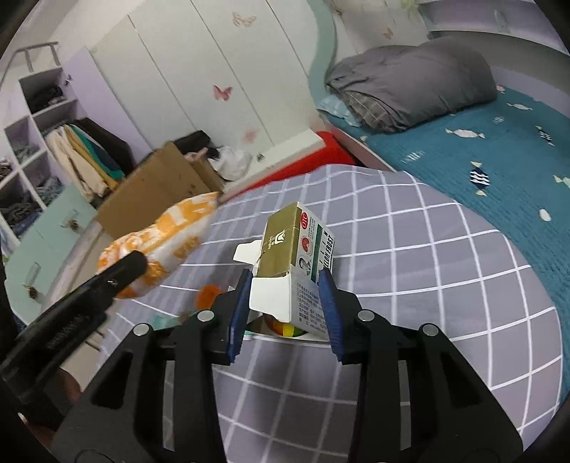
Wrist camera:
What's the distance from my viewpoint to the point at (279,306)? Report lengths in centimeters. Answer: About 9cm
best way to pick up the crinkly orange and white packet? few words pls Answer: gently, light squeeze
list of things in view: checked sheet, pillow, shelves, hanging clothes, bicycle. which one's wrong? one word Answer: bicycle
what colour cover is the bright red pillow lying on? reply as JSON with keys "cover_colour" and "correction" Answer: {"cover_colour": "teal", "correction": "the pillow is dark grey, not bright red"}
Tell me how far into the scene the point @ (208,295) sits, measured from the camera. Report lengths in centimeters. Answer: About 20cm
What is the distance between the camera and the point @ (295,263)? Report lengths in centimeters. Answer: About 11cm
